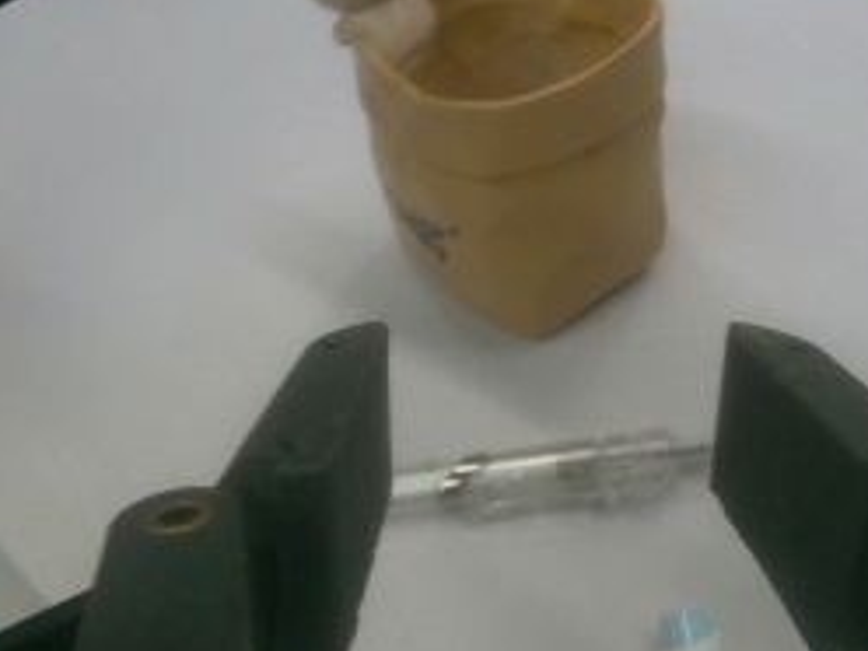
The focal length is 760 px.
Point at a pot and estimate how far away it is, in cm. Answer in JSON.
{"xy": [533, 134], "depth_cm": 16.0}
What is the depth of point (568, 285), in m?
0.198
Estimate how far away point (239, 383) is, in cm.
22.0
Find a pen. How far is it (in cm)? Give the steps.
Location: (551, 477)
Opposite edges: (549, 451), (556, 510)
Apparent size = sqrt((556 - 549)^2 + (510 - 451)^2) = 59 px
Real size: about 1.4 cm
Distance = focal length * real size / apparent size = 760 * 1.4 / 59 = 18.0 cm
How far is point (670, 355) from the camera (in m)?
0.202
